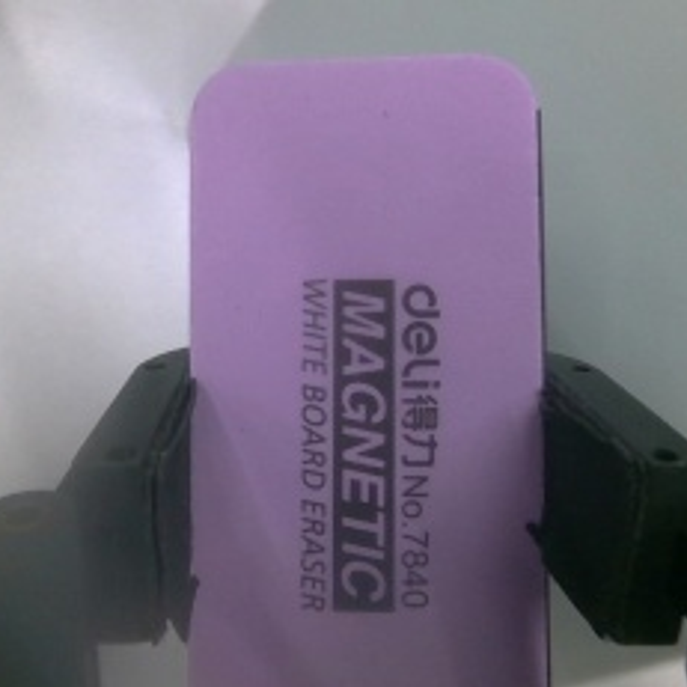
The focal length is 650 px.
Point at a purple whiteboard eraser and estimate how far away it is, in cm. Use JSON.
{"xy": [367, 328], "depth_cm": 7.9}
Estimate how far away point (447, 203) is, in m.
0.079
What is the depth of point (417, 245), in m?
0.079
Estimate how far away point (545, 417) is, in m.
0.077
